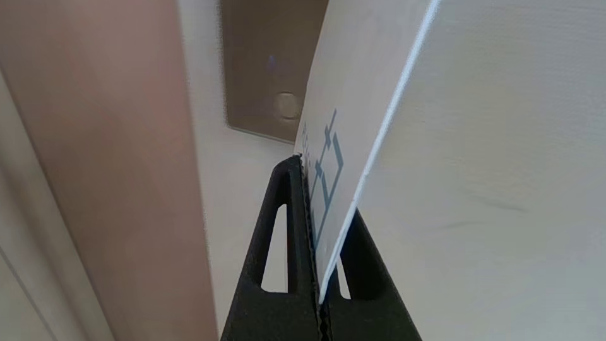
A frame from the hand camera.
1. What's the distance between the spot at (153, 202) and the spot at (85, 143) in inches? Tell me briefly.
~4.1 inches
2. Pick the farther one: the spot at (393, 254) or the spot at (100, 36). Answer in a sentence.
The farther one is the spot at (100, 36).
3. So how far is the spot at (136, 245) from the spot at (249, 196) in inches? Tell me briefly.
Roughly 15.0 inches in a straight line.
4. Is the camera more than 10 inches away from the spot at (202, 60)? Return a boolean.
false
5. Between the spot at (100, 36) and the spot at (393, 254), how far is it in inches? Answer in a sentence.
I get 12.2 inches.
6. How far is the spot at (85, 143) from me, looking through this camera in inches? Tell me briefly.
Close to 17.5 inches.
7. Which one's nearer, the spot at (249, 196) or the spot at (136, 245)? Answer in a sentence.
It's the spot at (249, 196).
